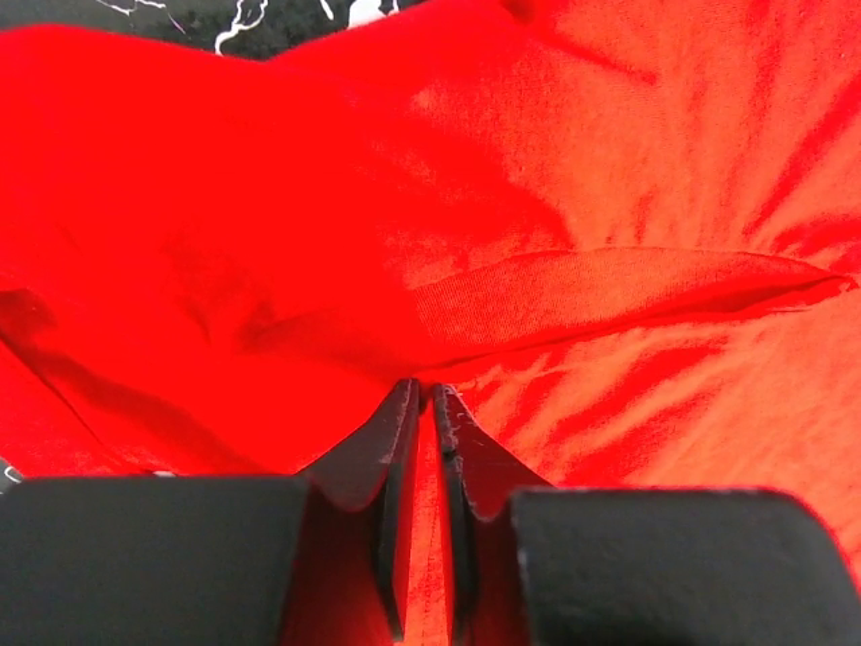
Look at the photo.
Q: Straight-line distance, gripper fingertips to the red t-shirt located at [606, 162]?
A: From the end effector fingertips to the red t-shirt located at [606, 162] it is 8.3 centimetres.
